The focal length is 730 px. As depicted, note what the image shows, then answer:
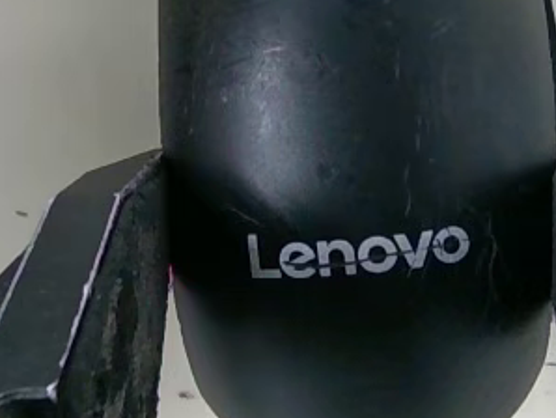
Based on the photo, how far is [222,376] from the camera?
9.6 cm

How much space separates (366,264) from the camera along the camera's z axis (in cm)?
8.4

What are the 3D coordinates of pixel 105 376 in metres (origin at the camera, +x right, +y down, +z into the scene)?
(-0.015, 0.015, 0.067)

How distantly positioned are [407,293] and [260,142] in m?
0.024

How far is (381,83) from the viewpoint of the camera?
0.281 ft

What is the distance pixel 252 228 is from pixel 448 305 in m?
0.024

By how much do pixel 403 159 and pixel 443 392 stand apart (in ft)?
0.092

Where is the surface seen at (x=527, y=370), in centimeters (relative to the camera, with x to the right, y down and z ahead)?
(3.2, 2.0, 9.7)

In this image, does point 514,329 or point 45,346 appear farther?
point 514,329

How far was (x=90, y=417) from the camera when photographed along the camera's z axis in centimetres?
6.4

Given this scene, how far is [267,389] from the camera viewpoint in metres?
0.092

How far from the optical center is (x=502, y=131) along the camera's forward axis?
88 millimetres

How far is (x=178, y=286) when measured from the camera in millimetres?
99

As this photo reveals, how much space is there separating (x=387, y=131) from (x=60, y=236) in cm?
3.8

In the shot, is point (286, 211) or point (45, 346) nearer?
point (45, 346)

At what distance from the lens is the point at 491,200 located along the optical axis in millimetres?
86

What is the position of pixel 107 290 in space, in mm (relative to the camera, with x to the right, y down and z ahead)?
(-16, 7, 68)

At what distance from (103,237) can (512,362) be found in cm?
5.4

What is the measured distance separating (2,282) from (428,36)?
0.055 metres

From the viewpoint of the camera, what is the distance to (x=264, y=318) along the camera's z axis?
89mm
